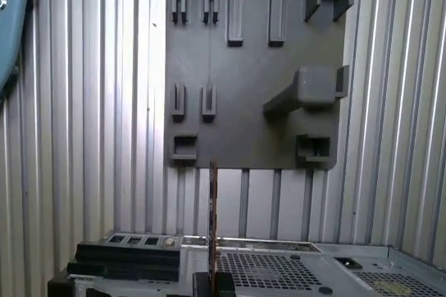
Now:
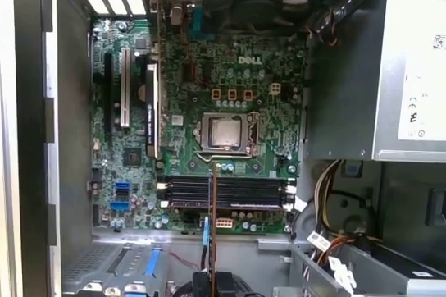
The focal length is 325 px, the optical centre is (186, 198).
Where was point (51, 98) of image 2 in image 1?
out of view
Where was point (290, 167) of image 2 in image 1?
out of view
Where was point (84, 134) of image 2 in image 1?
out of view
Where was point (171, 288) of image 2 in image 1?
out of view
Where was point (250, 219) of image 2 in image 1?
out of view
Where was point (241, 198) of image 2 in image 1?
out of view
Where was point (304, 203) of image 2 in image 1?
out of view
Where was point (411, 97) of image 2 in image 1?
out of view
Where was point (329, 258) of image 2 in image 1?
out of view
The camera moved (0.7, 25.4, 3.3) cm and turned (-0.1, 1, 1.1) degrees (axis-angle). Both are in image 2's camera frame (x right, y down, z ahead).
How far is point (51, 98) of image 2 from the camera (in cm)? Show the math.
Same point in image 1: out of view, so can't triangulate
Depth by eye ≈ 23.1 cm
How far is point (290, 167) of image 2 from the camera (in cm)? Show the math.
Same point in image 1: out of view, so can't triangulate
Depth by eye ≈ 38.6 cm
